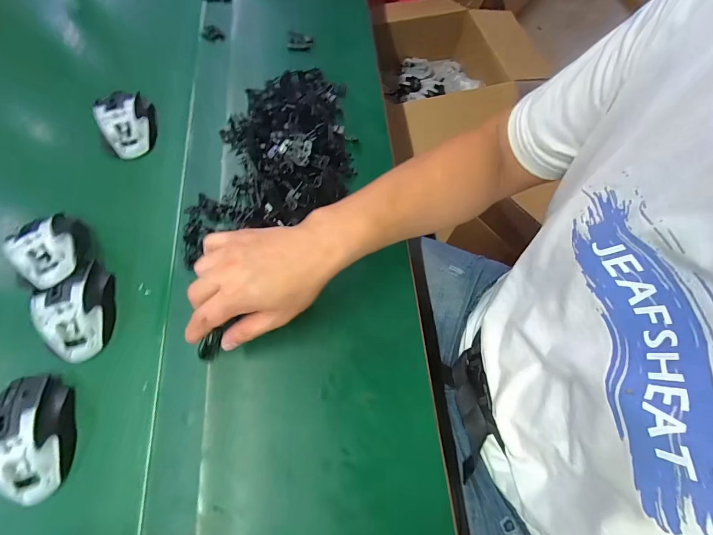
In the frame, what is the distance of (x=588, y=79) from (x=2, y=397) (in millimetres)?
617

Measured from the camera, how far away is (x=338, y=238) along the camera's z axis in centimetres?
32.0

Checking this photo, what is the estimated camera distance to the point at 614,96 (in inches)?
9.93

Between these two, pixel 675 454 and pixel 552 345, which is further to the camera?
pixel 552 345

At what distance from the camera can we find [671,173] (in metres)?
0.204

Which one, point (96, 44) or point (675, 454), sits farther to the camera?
point (96, 44)

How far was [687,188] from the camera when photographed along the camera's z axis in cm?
19.6

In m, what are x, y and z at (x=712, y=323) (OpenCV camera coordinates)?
(0.196, 0.031, 0.186)

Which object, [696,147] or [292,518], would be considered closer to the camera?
[696,147]

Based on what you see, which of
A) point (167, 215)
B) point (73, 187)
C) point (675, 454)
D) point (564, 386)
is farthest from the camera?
point (167, 215)

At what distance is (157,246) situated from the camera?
1261 mm

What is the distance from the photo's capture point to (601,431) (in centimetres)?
22.9

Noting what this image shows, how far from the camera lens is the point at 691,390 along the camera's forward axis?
187 mm

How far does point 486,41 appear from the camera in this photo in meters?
1.333

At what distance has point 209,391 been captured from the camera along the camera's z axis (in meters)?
0.364

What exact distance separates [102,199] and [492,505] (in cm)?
135.8

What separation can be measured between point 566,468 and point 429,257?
0.360 m

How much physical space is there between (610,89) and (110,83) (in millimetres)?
1169

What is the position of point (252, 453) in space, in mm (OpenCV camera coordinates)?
(-106, 191, 347)

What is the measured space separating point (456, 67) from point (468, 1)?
612 millimetres

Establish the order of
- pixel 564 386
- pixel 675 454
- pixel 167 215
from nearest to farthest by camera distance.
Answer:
pixel 675 454 < pixel 564 386 < pixel 167 215

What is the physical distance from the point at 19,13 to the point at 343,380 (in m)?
1.099

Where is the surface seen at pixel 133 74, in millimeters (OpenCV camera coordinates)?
(-616, -534, 933)
